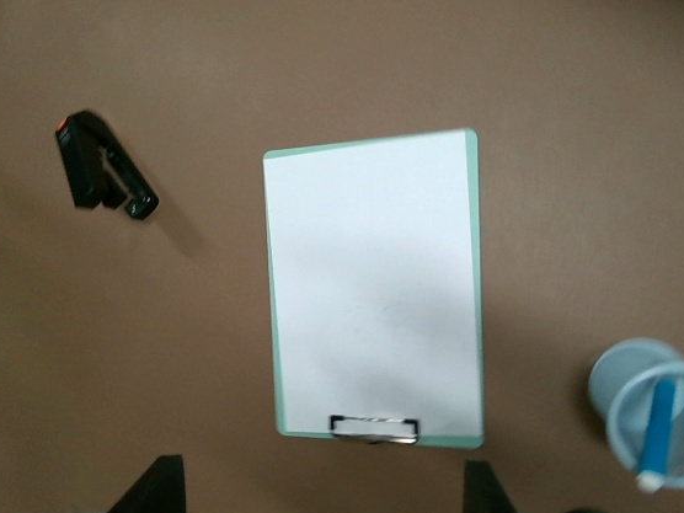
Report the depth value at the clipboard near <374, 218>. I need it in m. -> 0.481m.
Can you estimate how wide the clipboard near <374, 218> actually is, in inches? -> 8.7in.
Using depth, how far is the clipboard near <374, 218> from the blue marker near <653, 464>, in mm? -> 313mm.
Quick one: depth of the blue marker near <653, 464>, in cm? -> 33.5cm.
